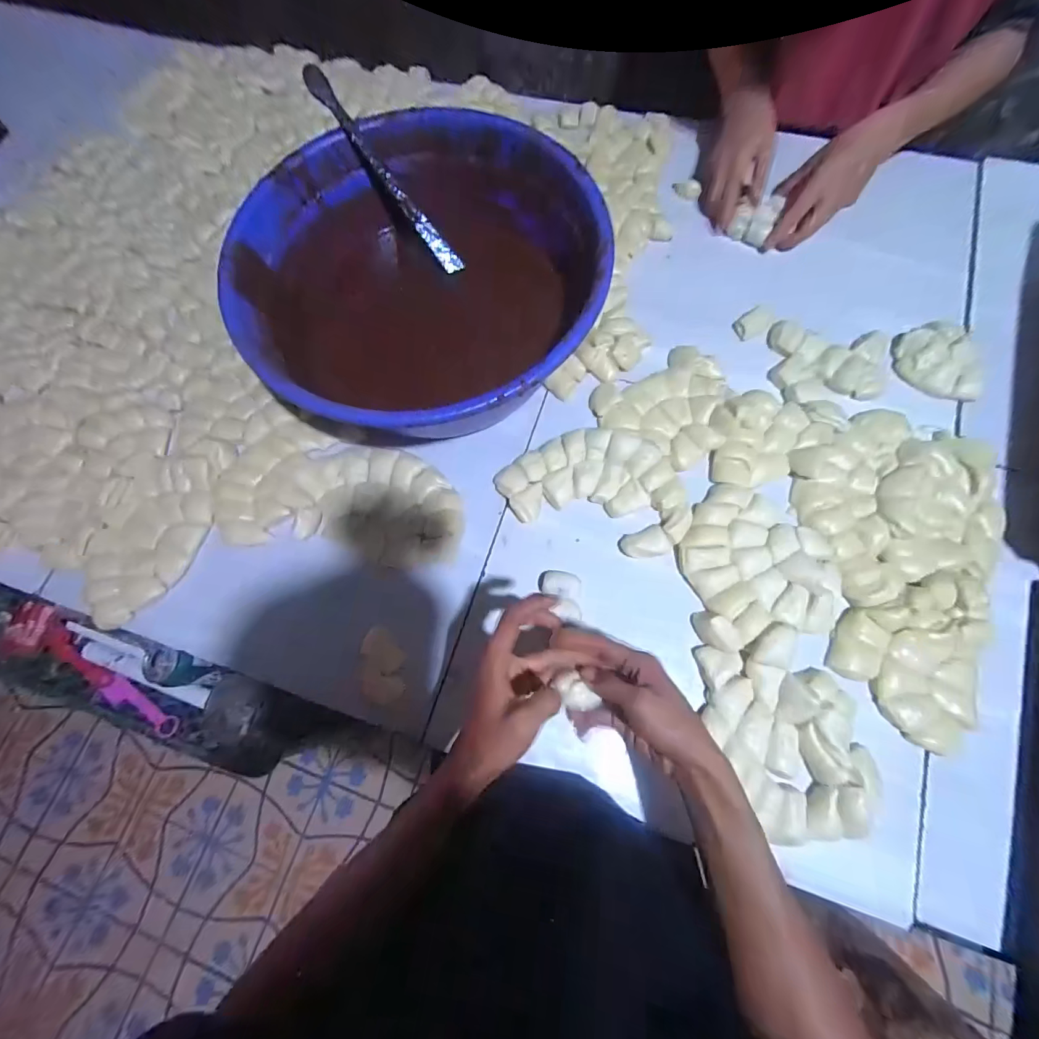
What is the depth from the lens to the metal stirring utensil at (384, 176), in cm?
55.1
